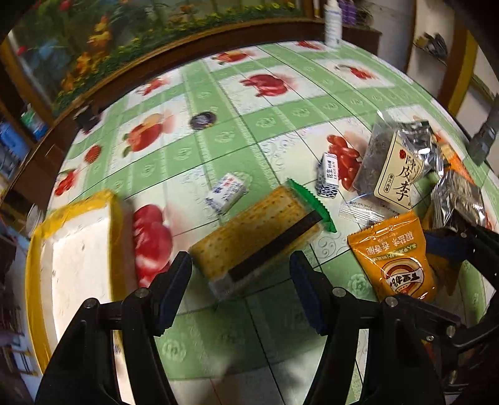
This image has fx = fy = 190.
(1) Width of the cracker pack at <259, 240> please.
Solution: roughly 4.4 cm
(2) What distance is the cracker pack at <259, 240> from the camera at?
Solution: roughly 12.9 cm
